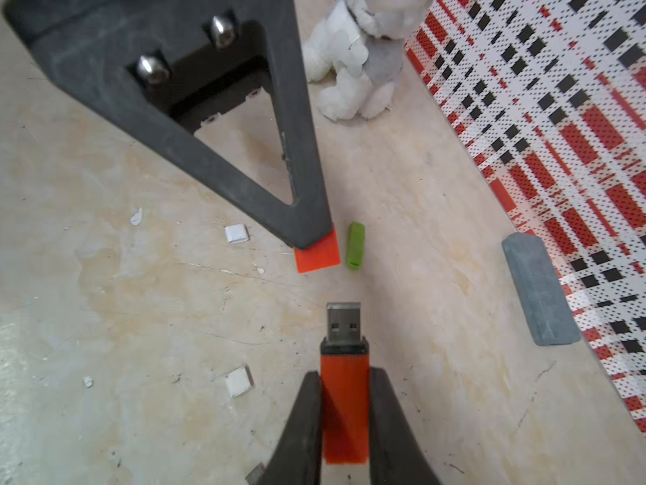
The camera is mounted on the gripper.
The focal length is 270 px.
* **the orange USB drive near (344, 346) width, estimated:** 0.6 in
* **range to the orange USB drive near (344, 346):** 3.6 in
